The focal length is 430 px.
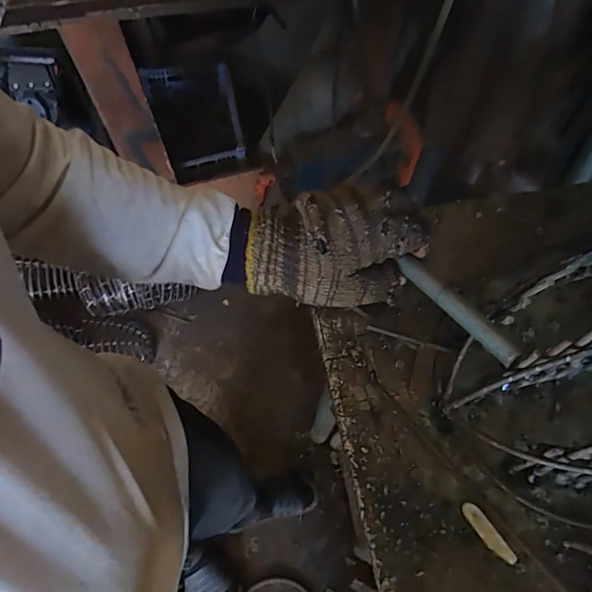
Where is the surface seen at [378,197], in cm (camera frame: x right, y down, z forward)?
(7.3, -8.8, 38.3)

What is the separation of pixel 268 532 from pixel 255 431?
0.259m

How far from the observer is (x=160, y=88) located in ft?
5.379

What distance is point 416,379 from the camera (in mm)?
382

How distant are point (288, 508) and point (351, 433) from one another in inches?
34.54

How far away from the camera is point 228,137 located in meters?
1.554

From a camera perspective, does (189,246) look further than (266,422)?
No

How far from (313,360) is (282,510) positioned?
43.3 centimetres

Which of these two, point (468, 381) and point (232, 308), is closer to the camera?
point (468, 381)

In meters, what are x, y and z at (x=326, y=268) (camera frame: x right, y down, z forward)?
(0.026, -0.023, 0.363)

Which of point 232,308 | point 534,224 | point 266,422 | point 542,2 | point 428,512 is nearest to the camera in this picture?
point 428,512

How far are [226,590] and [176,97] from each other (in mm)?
1626

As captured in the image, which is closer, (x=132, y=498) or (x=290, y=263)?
(x=132, y=498)

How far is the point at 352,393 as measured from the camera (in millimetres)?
374

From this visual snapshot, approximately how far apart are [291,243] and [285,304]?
1.032m

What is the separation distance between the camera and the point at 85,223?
1.080 feet

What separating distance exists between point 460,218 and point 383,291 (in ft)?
0.499

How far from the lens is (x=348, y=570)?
1063 mm

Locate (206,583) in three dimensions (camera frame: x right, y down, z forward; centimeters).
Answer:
(-21.4, 68.8, 103.6)

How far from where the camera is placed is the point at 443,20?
1209mm

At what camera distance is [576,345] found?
0.301 meters

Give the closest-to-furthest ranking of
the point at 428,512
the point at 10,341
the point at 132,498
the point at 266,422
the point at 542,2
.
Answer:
the point at 10,341, the point at 132,498, the point at 428,512, the point at 542,2, the point at 266,422

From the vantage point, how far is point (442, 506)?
13.21 inches
